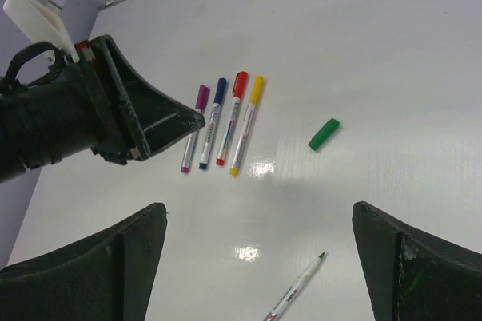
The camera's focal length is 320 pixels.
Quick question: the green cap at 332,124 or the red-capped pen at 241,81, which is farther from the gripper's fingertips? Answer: red-capped pen
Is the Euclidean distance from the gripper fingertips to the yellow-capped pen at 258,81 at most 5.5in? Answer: No.
